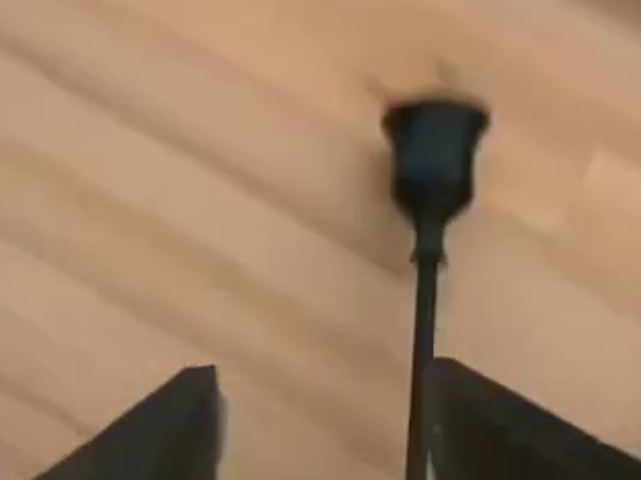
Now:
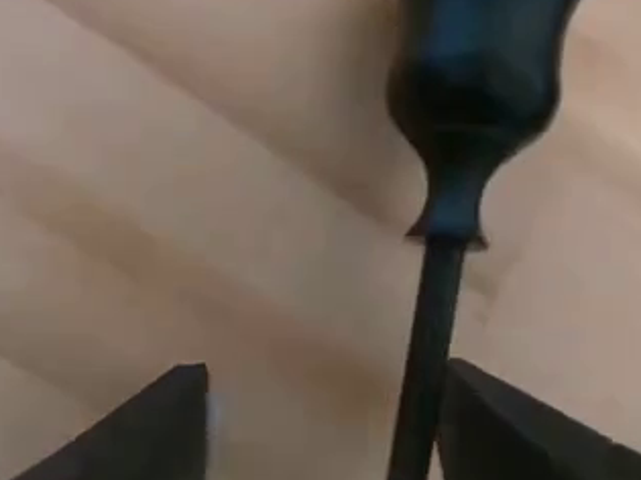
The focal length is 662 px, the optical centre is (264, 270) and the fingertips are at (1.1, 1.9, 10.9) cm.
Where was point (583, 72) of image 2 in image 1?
[486, 175]
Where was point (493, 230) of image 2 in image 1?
[449, 257]
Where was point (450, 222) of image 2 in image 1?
[429, 247]
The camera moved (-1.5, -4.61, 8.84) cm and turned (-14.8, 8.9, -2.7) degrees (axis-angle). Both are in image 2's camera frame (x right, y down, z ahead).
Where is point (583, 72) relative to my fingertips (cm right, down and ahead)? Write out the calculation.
In image 1: (486, 175)
Lens distortion: small
With the camera's turn undone = (486, 175) rotated by (14.8, -8.9, 2.7) degrees = (396, 6)
Parallax in x = 396 − 583 = -187 px
Pixels from centre = 396 − 264 = 132 px
Depth = (focal length × move right − pixels from centre × move ahead) ÷ parallax = (662 × (-1.5) − 132 × 8.84) ÷ (-187) = (-993 − 1166.88) ÷ (-187) = -2159.88 ÷ (-187) = 11.6 cm
Right of the camera = (x − centre x) × depth ÷ focal length = (583 − 264) × 11.6 ÷ 662 = 5.6 cm
Down from the camera = (y − centre y) × depth ÷ focal length = (72 − 270) × 11.6 ÷ 662 = -3.5 cm
From the fingertips = (right, down, depth) − fingertips = (5.6, -3.5, 11.6) − (1.1, 1.9, 10.9) = (4.5, -5.4, 0.7) cm
Would the fingertips close on that exact spot? no
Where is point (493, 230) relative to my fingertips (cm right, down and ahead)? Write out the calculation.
In image 1: (449, 257)
Lens distortion: small
With the camera's turn undone = (449, 257) rotated by (14.8, -8.9, 2.7) degrees = (351, 91)
Parallax in x = 351 − 493 = -142 px
Pixels from centre = 351 − 264 = 87 px
Depth = (focal length × move right − pixels from centre × move ahead) ÷ parallax = (662 × (-1.5) − 87 × 8.84) ÷ (-142) = (-993 − 769.08) ÷ (-142) = -1762.08 ÷ (-142) = 12.4 cm
Right of the camera = (x − centre x) × depth ÷ focal length = (493 − 264) × 12.4 ÷ 662 = 4.3 cm
Down from the camera = (y − centre y) × depth ÷ focal length = (230 − 270) × 12.4 ÷ 662 = -0.7 cm
From the fingertips = (right, down, depth) − fingertips = (4.3, -0.7, 12.4) − (1.1, 1.9, 10.9) = (3.2, -2.6, 1.5) cm
Would the fingertips close on that exact spot? no
